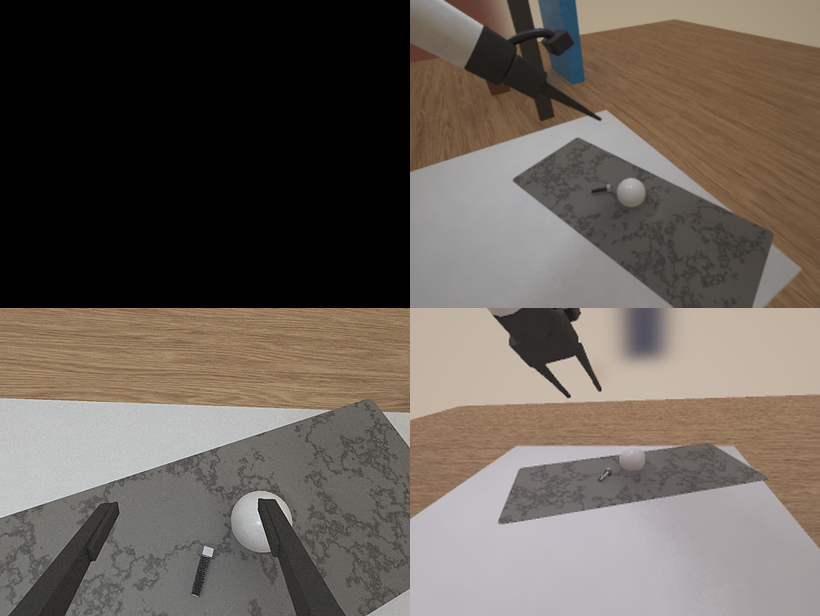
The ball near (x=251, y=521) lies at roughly 28.9cm from the camera.
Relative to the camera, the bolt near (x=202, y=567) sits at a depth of 30.8cm.
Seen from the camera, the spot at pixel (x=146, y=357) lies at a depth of 127.5cm.
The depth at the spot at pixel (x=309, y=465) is 39.8cm.
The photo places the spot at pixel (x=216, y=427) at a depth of 40.4cm.
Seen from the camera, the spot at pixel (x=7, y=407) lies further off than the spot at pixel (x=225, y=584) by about 5.5cm.
